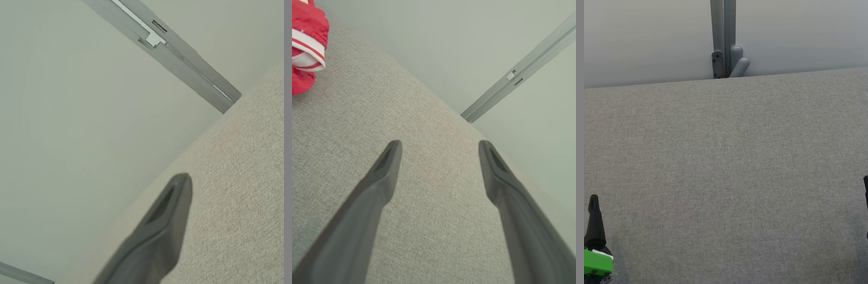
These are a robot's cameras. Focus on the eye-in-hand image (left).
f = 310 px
Measured in 3D, the distance from the spot at pixel (1, 145) to the spot at pixel (189, 14) is 59.1 centimetres.
The depth at the spot at pixel (189, 14) is 66.7 centimetres.
The straight-line distance between the spot at pixel (63, 255) and the spot at pixel (113, 63) is 75.5 centimetres.
Of the spot at pixel (63, 255) and the spot at pixel (1, 145), the one farther from the camera is the spot at pixel (63, 255).
The spot at pixel (282, 281) lies at roughly 18.0 centimetres from the camera.
Out of the spot at pixel (113, 63) and the spot at pixel (79, 140), closest to the camera is the spot at pixel (113, 63).
